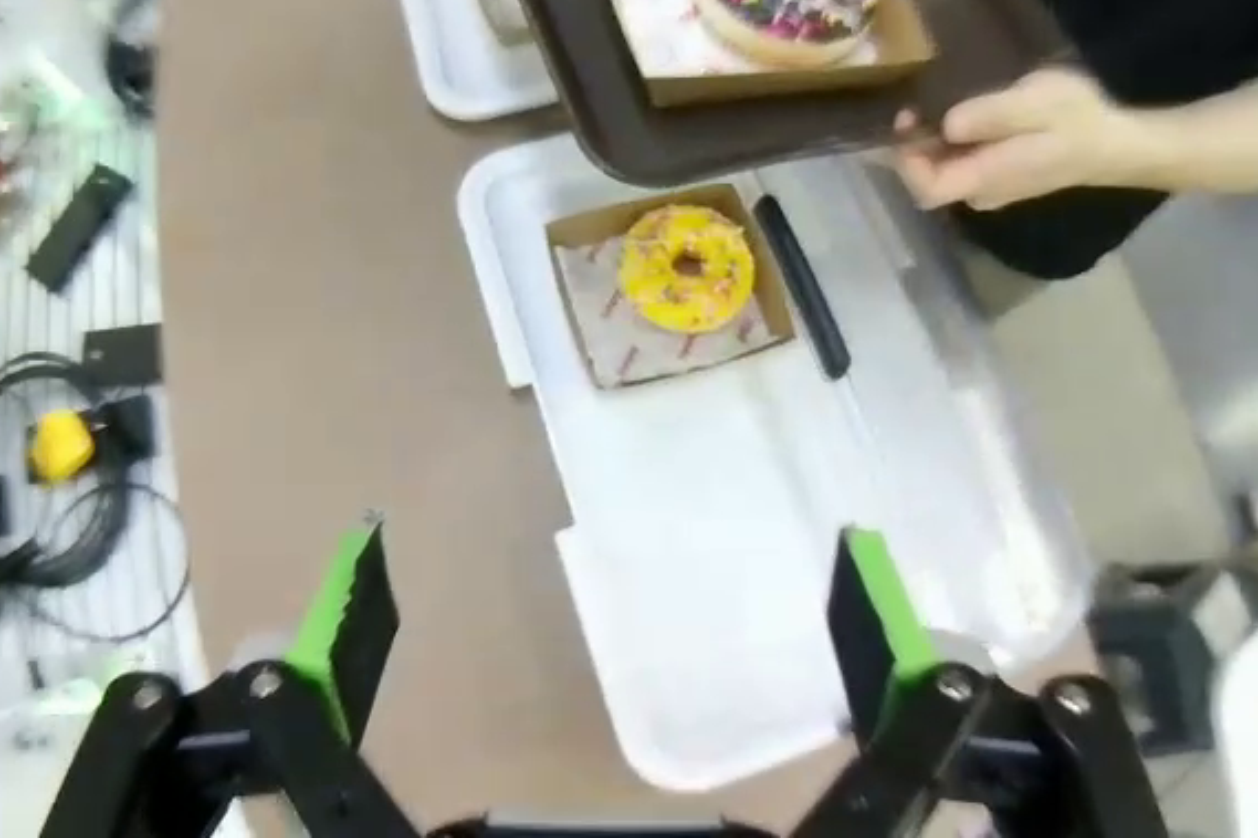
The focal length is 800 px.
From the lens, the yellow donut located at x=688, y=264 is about 55.4cm away.
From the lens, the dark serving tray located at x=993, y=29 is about 40.6cm away.
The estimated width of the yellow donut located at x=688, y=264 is 9.3cm.
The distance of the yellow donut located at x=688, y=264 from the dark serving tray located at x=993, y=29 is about 25.9cm.
